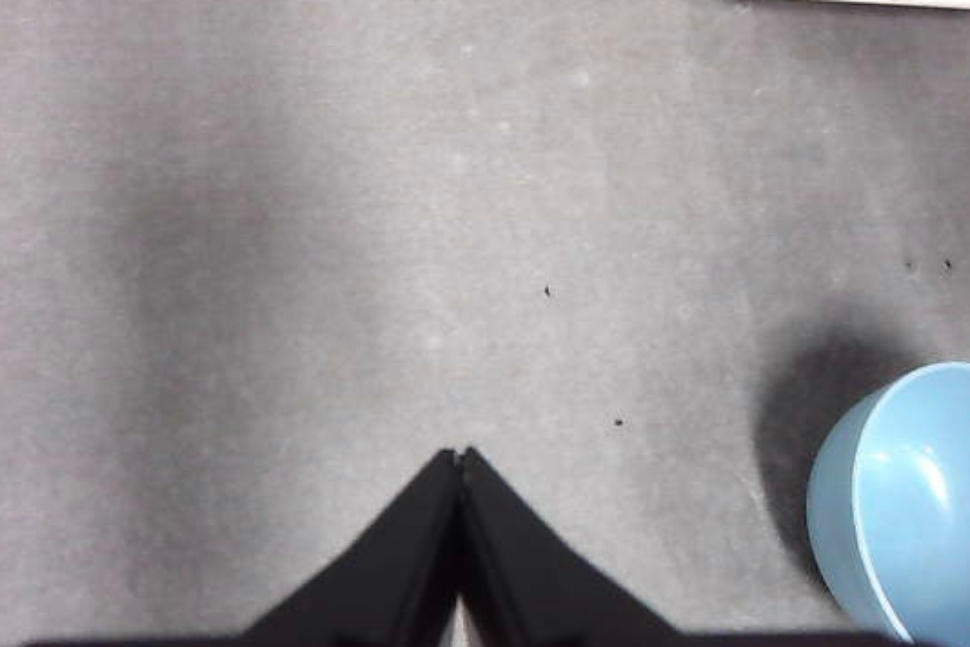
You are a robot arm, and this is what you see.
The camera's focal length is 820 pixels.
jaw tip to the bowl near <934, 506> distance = 0.312 m
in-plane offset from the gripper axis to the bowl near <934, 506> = right by 0.206 m and down by 0.134 m
